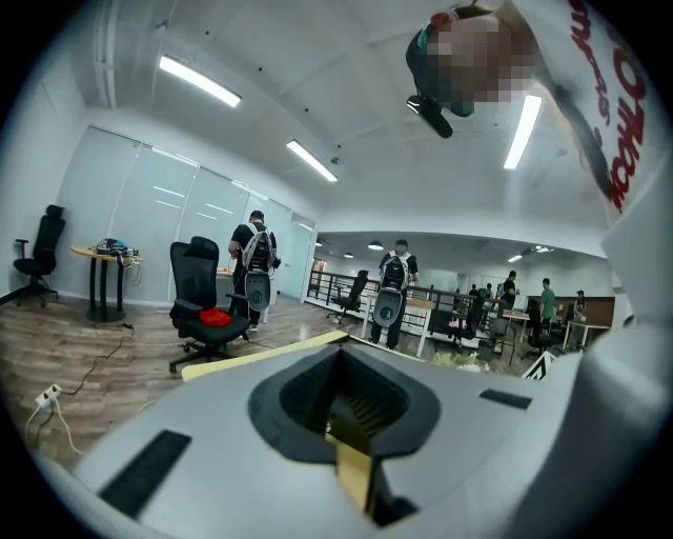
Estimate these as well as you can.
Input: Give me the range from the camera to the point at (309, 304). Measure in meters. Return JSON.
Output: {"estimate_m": 4.18}
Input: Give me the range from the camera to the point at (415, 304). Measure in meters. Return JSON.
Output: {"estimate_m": 2.15}
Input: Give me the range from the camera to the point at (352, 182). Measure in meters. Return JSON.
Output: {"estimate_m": 4.02}
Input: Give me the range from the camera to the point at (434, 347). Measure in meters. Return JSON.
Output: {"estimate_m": 2.16}
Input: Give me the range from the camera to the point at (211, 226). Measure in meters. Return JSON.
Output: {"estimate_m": 2.25}
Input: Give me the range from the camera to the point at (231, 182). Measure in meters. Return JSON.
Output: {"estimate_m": 2.38}
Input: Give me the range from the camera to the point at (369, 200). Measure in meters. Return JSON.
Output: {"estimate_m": 3.66}
